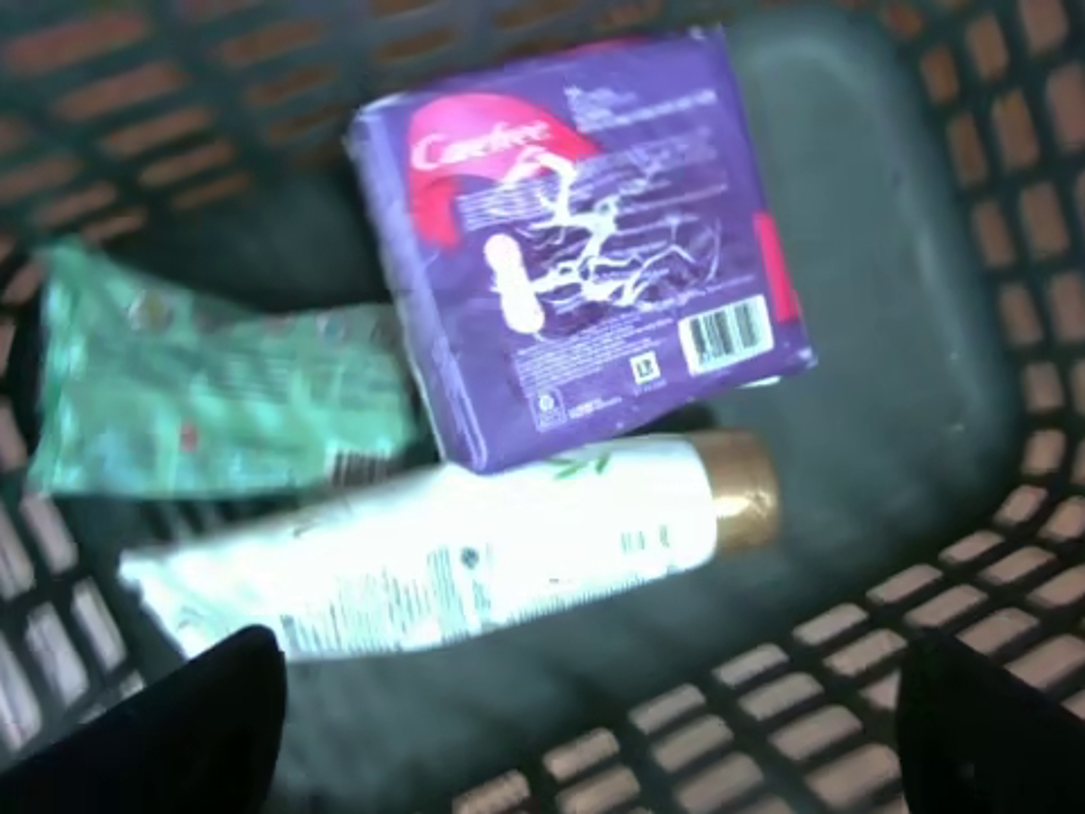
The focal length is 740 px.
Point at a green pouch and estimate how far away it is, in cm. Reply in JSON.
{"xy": [218, 394], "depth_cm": 23.7}
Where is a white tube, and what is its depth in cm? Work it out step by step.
Position in the image: (441, 552)
Edges: (168, 631), (769, 463)
Apparent size = √((769 - 168)² + (631 - 463)²) = 624 px
Physical size ≈ 21.2 cm
Depth = focal length · physical size / apparent size = 740 · 21.2 / 624 = 25.1 cm
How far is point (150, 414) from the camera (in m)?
0.229
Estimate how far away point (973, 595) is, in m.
0.274
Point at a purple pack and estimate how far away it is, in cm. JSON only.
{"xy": [577, 238], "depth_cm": 22.4}
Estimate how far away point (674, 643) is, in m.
0.300
